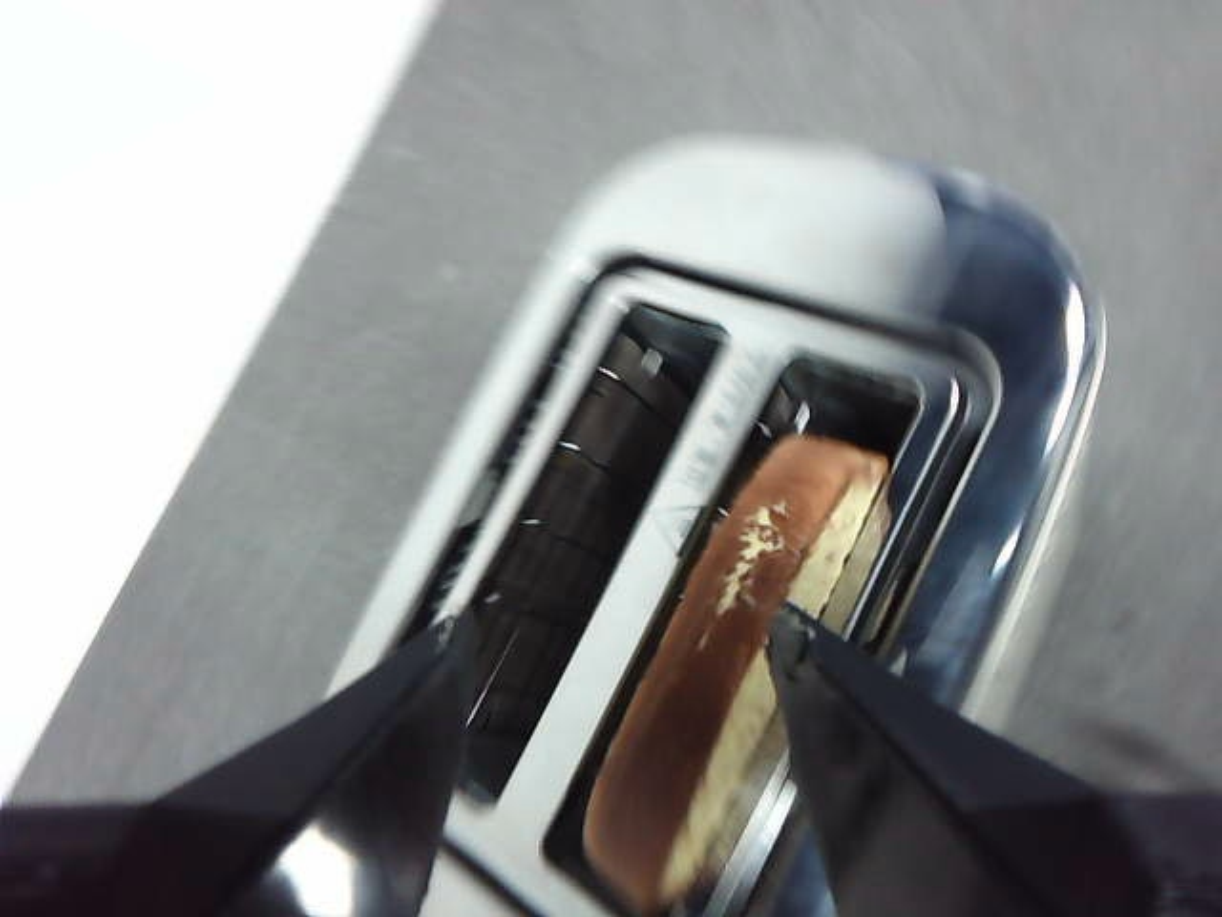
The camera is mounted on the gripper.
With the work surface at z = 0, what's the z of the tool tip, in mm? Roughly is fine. The tips are 268 mm up.
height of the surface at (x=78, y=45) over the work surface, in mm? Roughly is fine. It's 185 mm up.
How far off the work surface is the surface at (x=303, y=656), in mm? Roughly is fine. It's 0 mm up.
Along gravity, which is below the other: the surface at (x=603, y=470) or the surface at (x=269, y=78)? The surface at (x=269, y=78) is lower.
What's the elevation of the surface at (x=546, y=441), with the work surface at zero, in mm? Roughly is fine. It's 178 mm up.
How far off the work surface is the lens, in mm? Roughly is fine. It's 390 mm up.
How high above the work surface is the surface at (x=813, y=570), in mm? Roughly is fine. It's 209 mm up.
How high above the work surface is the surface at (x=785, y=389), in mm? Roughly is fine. Its height is 175 mm.
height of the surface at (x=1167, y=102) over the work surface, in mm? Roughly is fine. It's 0 mm up.
